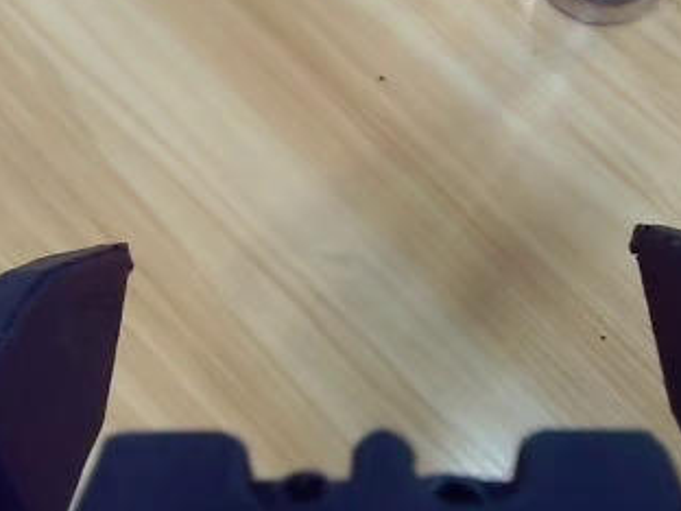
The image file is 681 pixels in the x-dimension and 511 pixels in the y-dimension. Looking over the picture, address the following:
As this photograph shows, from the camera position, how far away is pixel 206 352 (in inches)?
11.91

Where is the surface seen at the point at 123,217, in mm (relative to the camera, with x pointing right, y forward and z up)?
(-104, 321, 18)

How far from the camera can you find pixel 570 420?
0.277 m

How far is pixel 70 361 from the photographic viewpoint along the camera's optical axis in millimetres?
98

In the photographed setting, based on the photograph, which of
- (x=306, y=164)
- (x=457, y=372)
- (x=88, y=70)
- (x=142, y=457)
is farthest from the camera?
(x=88, y=70)

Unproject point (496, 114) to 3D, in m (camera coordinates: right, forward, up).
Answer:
(0.075, 0.310, 0.068)

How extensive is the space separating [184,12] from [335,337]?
0.603 feet

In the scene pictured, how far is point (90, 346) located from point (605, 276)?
24.4cm

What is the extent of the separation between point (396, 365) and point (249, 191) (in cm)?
10.9

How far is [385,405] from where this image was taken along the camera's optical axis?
28.8 cm

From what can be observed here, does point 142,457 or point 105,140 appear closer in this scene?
point 142,457

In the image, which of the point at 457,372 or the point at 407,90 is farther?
the point at 407,90

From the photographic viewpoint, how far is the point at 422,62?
32.0 cm

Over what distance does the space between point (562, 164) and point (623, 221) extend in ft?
0.126

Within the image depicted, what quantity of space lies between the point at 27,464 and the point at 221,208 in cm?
23.9

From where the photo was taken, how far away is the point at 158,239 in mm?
317

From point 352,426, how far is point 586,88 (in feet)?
0.636

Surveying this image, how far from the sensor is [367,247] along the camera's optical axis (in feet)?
0.997

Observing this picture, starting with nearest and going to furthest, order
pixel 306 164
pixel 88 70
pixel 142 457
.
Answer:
pixel 142 457 < pixel 306 164 < pixel 88 70

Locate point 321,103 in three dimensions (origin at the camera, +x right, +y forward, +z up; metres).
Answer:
(-0.009, 0.322, 0.074)

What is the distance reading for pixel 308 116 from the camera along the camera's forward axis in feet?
1.053

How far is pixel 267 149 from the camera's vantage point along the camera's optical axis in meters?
0.320

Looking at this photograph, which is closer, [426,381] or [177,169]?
[426,381]
